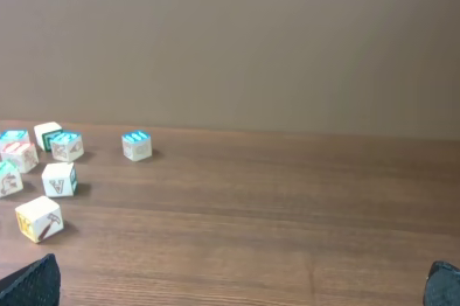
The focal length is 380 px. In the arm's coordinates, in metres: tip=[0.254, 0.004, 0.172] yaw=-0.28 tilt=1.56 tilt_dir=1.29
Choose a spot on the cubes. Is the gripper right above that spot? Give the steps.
Cubes: at (1, 175)
Going straight down, the gripper lands: below the picture
Error right in the picture ≈ -0.271 m
Error up in the picture ≈ 0.302 m
Picture right, in the arm's axes = (cos(yaw), sin(yaw)) = (cos(-0.28), sin(-0.28)) = (0.961, -0.276)
Picture up, in the arm's axes = (-sin(yaw), cos(yaw)) = (0.276, 0.961)
Move = error right · picture right + error up · picture up = -0.271 · (0.961, -0.276) + 0.302 · (0.276, 0.961) = (-0.177, 0.365) m
New position = tip + move = (0.254, 0.004) + (-0.177, 0.365) = (0.077, 0.369) m
Distance to move = √((-0.177)² + 0.365²) = 0.406 m
Lined up (within 0.02 m)? 0.406 ≥ 0.02, so no
